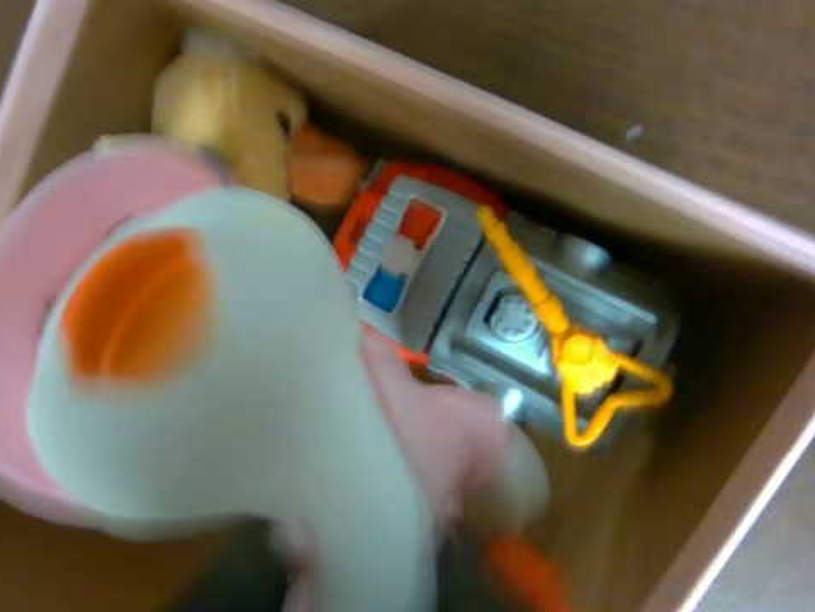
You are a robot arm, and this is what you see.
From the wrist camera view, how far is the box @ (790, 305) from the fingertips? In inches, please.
Around 3.8 in.
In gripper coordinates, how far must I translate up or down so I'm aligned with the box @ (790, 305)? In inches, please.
1.0 in up.
